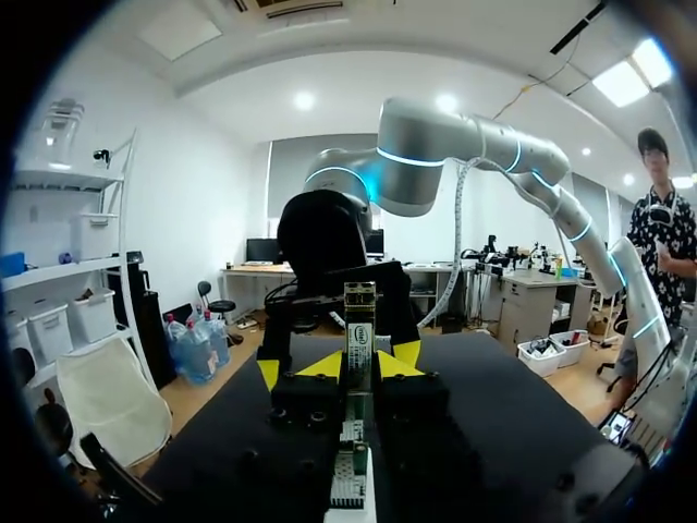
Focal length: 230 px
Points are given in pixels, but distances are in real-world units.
pixel x=490, y=128 to pixel x=293, y=201 straight line: 0.305 m.
pixel x=178, y=163 to pixel x=174, y=173 straight line: 0.115 m.
pixel x=296, y=344 to pixel x=377, y=227 straight line: 2.435 m.
more distant: pixel x=490, y=128 or pixel x=293, y=201: Pixel x=490, y=128.
pixel x=377, y=227 minus pixel x=283, y=231 depth: 2.720 m.
pixel x=296, y=344 vs pixel x=174, y=173 closest: Pixel x=296, y=344.
